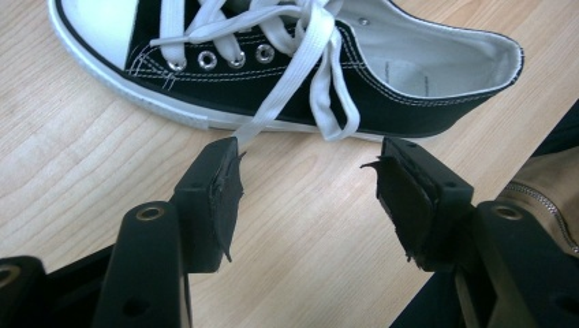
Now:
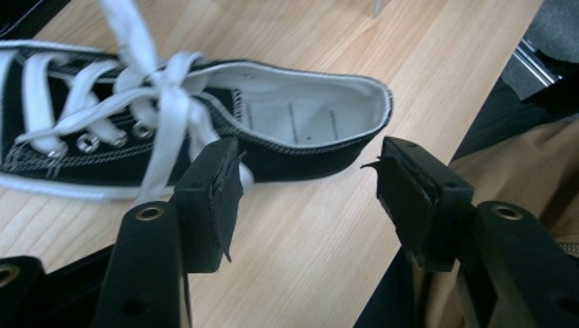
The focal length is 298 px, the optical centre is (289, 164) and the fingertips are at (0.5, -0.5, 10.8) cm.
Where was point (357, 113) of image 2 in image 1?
[463, 78]
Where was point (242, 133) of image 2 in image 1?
[366, 69]
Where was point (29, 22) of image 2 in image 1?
out of view
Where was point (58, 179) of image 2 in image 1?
[169, 94]
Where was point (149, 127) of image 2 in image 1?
[271, 52]
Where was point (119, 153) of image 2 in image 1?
[234, 75]
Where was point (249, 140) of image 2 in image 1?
[367, 78]
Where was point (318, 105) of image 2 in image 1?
[415, 69]
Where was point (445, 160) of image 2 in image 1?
[531, 148]
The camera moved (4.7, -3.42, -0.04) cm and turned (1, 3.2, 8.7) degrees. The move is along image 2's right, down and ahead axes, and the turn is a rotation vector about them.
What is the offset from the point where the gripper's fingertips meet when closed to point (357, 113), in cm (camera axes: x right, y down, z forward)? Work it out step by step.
In image 1: (463, 78)
Lens distortion: small
With the camera's turn undone = (463, 78) rotated by (-1, -3.2, -8.7) degrees = (427, 63)
Disparity in x = 427 - 357 = 70 px
Pixels from centre = 427 - 289 = 138 px
Depth = (focal length * move right - pixels from centre * move ahead) / disparity = (298 * 4.7 - 138 * (-0.04)) / 70 = (1400.6 - (-5.52)) / 70 = 1406.12 / 70 = 20.1 cm
Right of the camera = (x - centre x) * depth / focal length = (357 - 289) * 20.1 / 298 = 4.6 cm
Down from the camera = (y - centre y) * depth / focal length = (113 - 164) * 20.1 / 298 = -3.4 cm
Offset = (right, down, depth) - fingertips = (4.6, -3.4, 20.1) - (0.5, -0.5, 10.8) = (4.1, -2.9, 9.3) cm
Between the fingers? no
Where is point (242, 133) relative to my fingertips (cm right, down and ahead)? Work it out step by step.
In image 1: (366, 69)
Lens distortion: small
With the camera's turn undone = (366, 69) rotated by (-1, -3.2, -8.7) degrees = (334, 67)
Disparity in x = 334 - 242 = 92 px
Pixels from centre = 334 - 289 = 45 px
Depth = (focal length * move right - pixels from centre * move ahead) / disparity = (298 * 4.7 - 45 * (-0.04)) / 92 = (1400.6 - (-1.8)) / 92 = 1402.4 / 92 = 15.2 cm
Right of the camera = (x - centre x) * depth / focal length = (242 - 289) * 15.2 / 298 = -2.4 cm
Down from the camera = (y - centre y) * depth / focal length = (133 - 164) * 15.2 / 298 = -1.6 cm
Offset = (right, down, depth) - fingertips = (-2.4, -1.6, 15.2) - (0.5, -0.5, 10.8) = (-2.9, -1.1, 4.4) cm
Between the fingers? no
